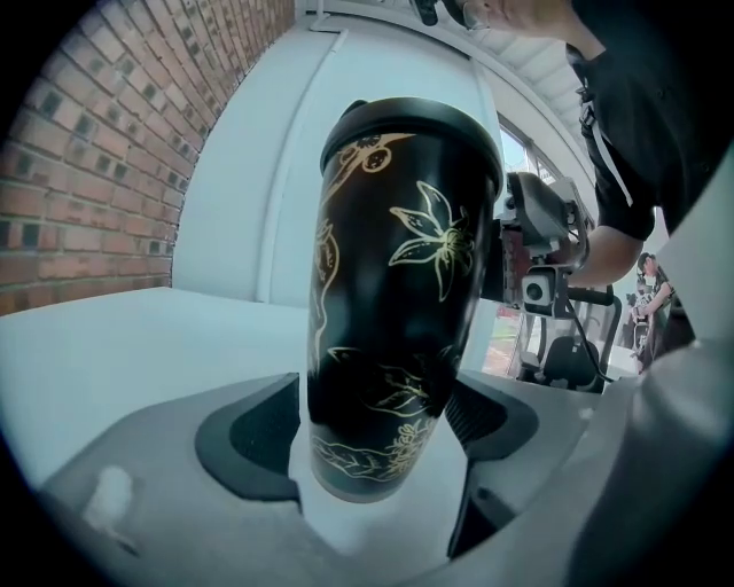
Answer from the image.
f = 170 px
Question: Distance of pixel x=276, y=406 relative to the bottle located at x=395, y=299?
1. 8 cm
2. 12 cm
Answer: 1.

Question: Camera-wise, the bottle located at x=395, y=299 or pixel x=305, y=273, which is closer?
1. the bottle located at x=395, y=299
2. pixel x=305, y=273
Answer: 1.

Question: camera to pixel x=276, y=406 distance pls
1. 3 cm
2. 7 cm
3. 2 cm
Answer: 2.

Question: Tell me the distance from the viewpoint to pixel x=332, y=292.
1. 29 cm
2. 15 cm
3. 4 cm
4. 8 cm
Answer: 4.

Question: which of pixel x=484, y=294 and pixel x=368, y=261 does the camera see from farther away
1. pixel x=484, y=294
2. pixel x=368, y=261
Answer: 1.

Question: Where along the depth axis is pixel x=350, y=243, counting from the camera?
1. 3 cm
2. 15 cm
3. 2 cm
4. 7 cm
Answer: 4.

Question: depth from camera for pixel x=411, y=331
1. 7 cm
2. 4 cm
Answer: 1.

